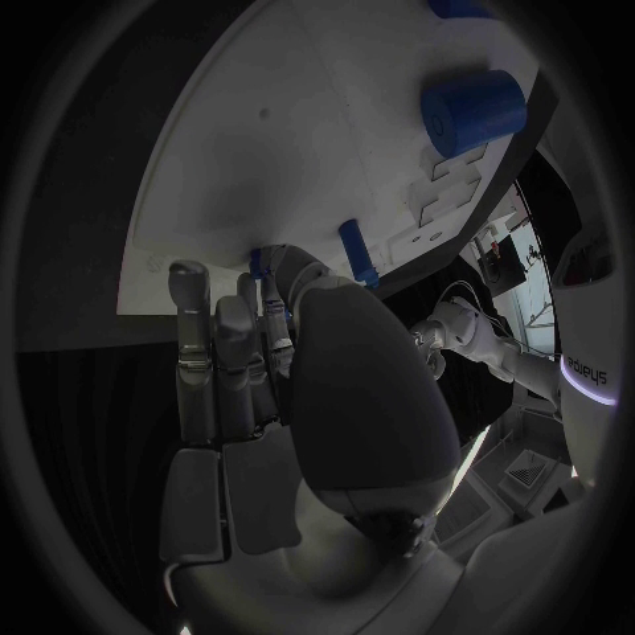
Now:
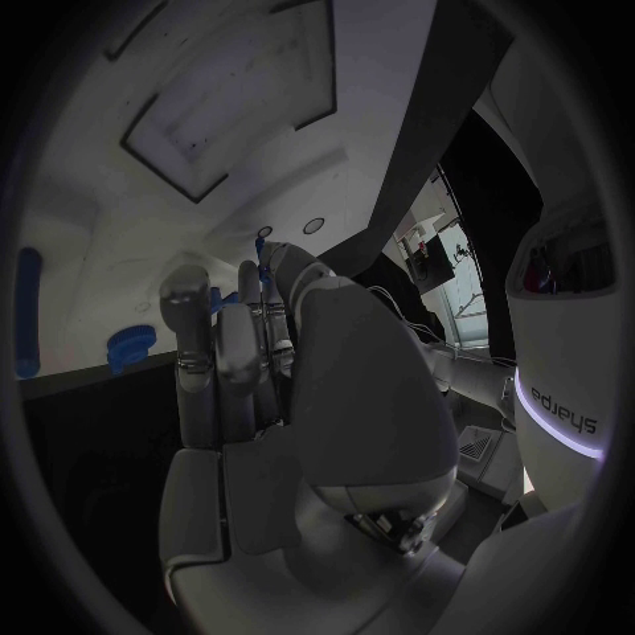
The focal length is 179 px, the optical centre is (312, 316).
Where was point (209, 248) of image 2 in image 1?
[389, 243]
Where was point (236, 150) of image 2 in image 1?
[437, 211]
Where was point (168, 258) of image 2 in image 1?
[372, 245]
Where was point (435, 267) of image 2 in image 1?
[507, 269]
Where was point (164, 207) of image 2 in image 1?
[391, 221]
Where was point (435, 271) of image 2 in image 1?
[507, 273]
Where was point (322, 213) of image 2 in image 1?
[440, 229]
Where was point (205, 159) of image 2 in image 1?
[430, 214]
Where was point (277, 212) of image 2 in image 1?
[425, 229]
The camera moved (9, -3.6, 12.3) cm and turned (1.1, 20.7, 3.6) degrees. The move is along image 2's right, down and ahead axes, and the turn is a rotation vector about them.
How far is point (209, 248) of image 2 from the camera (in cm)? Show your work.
Match in image 1: (389, 243)
Lens distortion: too large to triangulate
Depth ≈ 11.5 cm
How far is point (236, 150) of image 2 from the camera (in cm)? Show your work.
Match in image 1: (437, 211)
Lens distortion: too large to triangulate
Depth ≈ 5.2 cm
